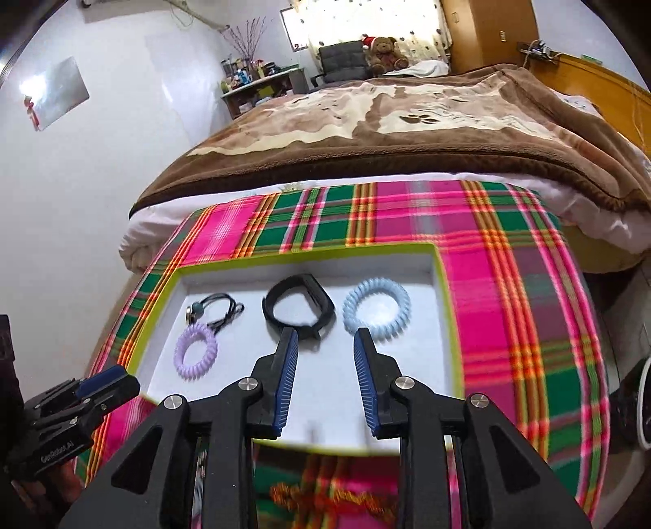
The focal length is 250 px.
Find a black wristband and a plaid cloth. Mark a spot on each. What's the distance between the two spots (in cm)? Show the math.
Black wristband: pixel (301, 280), depth ≈ 22.0 cm
Plaid cloth: pixel (525, 329), depth ≈ 14.5 cm
Offset across the image ≈ 18.1 cm
Depth offset = 22.0 - 14.5 = 7.5 cm
Total distance = √(offset across the image² + depth offset²) = √(18.1² + 7.5²) = 19.6 cm
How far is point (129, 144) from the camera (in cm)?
105.4
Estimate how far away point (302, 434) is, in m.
0.15
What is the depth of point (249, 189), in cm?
51.0
